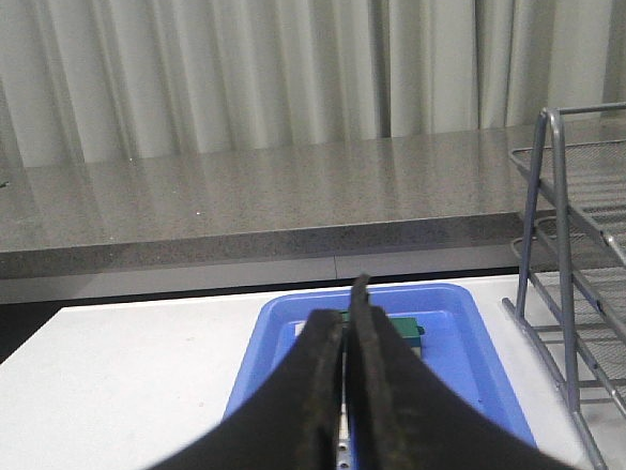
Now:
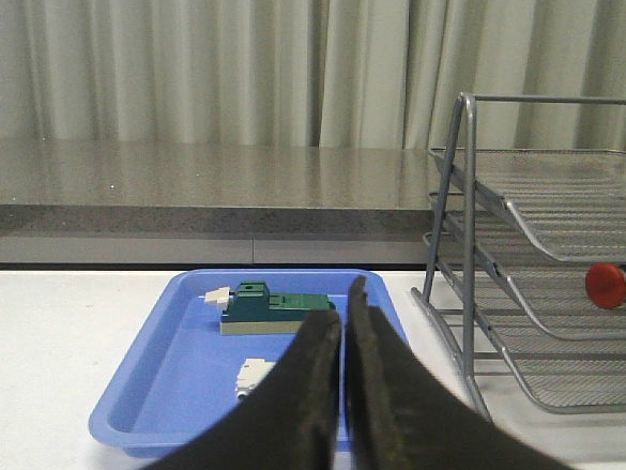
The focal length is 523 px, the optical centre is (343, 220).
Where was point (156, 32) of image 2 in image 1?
[221, 43]
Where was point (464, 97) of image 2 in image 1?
[548, 113]
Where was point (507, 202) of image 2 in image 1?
[608, 238]
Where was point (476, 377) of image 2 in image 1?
[582, 409]
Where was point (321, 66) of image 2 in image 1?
[386, 54]
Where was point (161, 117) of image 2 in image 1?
[234, 125]
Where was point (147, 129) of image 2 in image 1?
[222, 138]
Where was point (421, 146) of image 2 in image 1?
[498, 123]
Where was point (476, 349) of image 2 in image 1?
[581, 377]
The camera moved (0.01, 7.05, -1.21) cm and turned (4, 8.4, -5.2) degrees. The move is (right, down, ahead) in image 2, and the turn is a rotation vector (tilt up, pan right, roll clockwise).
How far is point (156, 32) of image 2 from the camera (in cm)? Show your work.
Match in image 1: (221, 43)
Lens distortion: small
Without the rotation = (221, 43) rotated by (-4, -8.4, 5.2) degrees = (156, 62)
Parallax in y = 62 − 32 = 30 px
Pixels from centre = 62 − 220 = -158 px
Depth = (focal length × move down − pixels from centre × move ahead) / parallax = (523 × 7.05 − (-158) × (-1.21)) / 30 = (3687.15 − 191.18) / 30 = 3495.97 / 30 = 116.5 cm
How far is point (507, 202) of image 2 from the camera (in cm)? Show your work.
Match in image 1: (608, 238)
Lens distortion: small
Without the rotation = (608, 238) rotated by (-4, -8.4, 5.2) degrees = (515, 292)
Parallax in y = 292 − 202 = 90 px
Pixels from centre = 292 − 220 = 72 px
Depth = (focal length × move down − pixels from centre × move ahead) / parallax = (523 × 7.05 − 72 × (-1.21)) / 90 = (3687.15 − (-87.12)) / 90 = 3774.27 / 90 = 41.9 cm
